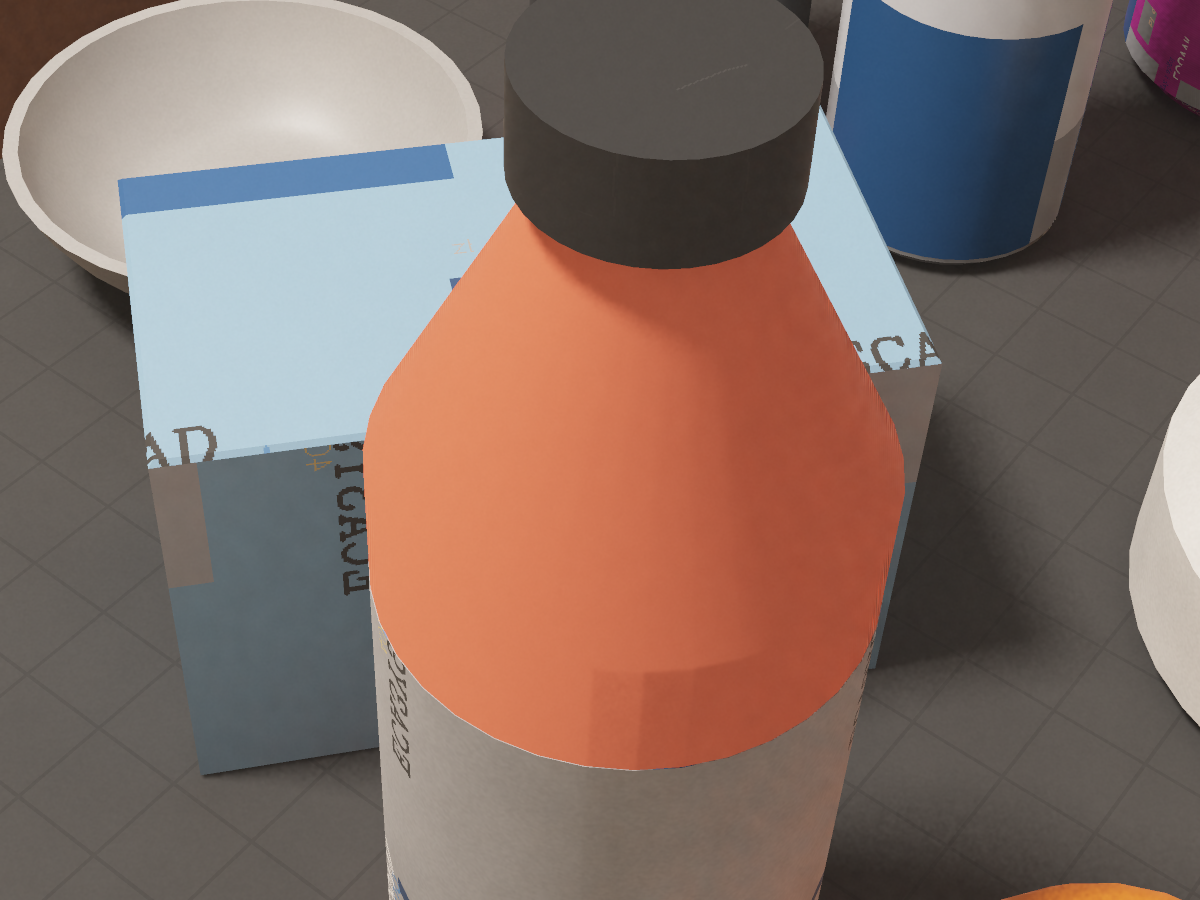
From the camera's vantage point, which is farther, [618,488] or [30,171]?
[30,171]

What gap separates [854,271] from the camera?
1.086 feet

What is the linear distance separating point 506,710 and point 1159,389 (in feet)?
0.779

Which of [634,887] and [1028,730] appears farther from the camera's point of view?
[1028,730]

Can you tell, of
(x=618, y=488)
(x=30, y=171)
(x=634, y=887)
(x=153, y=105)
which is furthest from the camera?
(x=153, y=105)

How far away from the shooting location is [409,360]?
23.2 cm

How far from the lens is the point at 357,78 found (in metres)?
0.460

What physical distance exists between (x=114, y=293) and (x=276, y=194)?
10.7 centimetres

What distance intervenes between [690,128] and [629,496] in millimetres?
39

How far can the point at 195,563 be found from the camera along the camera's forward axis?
1.031 feet

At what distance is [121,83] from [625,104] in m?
0.284

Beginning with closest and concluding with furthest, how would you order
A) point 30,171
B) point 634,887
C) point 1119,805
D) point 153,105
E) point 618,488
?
point 618,488 → point 634,887 → point 1119,805 → point 30,171 → point 153,105

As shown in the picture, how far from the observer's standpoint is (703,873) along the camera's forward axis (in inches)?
9.75

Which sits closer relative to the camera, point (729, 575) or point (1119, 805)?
point (729, 575)

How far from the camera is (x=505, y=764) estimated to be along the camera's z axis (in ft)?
0.768

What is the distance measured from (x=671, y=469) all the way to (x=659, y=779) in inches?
1.60

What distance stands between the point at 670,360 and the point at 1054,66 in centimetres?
23.1

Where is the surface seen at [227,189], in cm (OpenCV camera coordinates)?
(-6.0, -4.2, 33.8)

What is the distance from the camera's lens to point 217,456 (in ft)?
0.982

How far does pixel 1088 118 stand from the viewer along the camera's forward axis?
486 mm

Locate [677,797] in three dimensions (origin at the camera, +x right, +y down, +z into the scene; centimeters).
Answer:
(0.9, 3.9, 23.4)

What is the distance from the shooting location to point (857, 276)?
33.0 centimetres

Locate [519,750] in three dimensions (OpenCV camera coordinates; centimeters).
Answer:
(-0.9, 3.3, 23.1)
